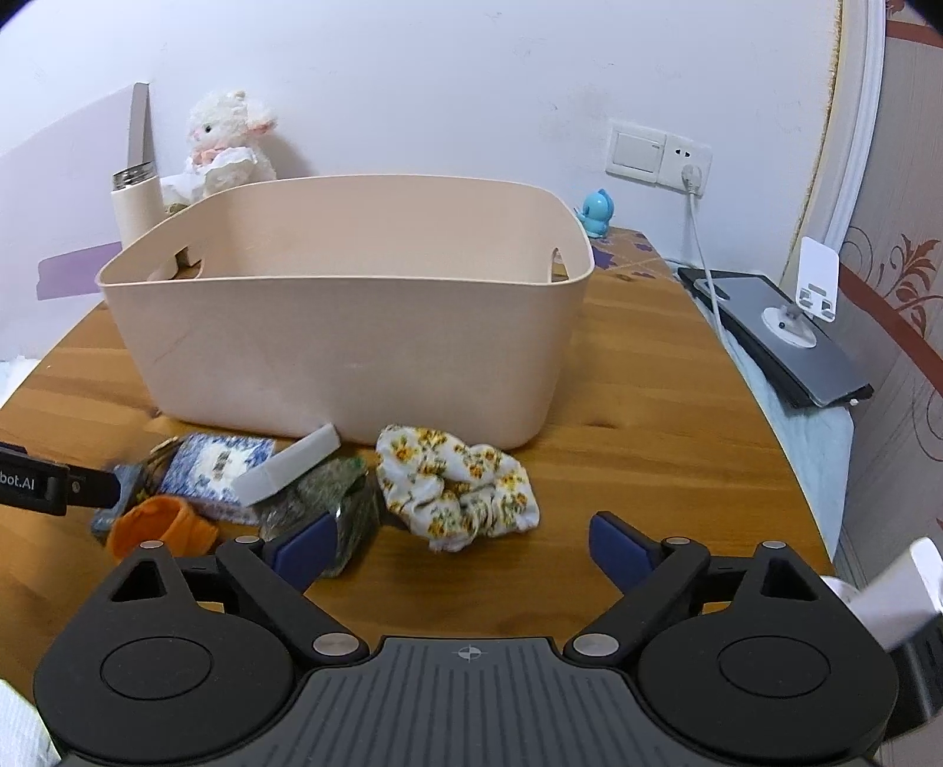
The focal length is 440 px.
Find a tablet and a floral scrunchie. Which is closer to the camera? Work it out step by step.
Tablet: at (821, 371), depth: about 44.9 cm
Floral scrunchie: at (459, 490), depth: about 20.1 cm
Comparison: 20.1 < 44.9
Closer: floral scrunchie
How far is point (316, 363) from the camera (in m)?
0.205
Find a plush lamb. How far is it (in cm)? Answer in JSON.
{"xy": [227, 141], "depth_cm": 46.0}
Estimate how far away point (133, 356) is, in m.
0.214
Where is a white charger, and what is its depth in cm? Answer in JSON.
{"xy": [818, 275], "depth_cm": 42.7}
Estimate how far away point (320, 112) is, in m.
0.523
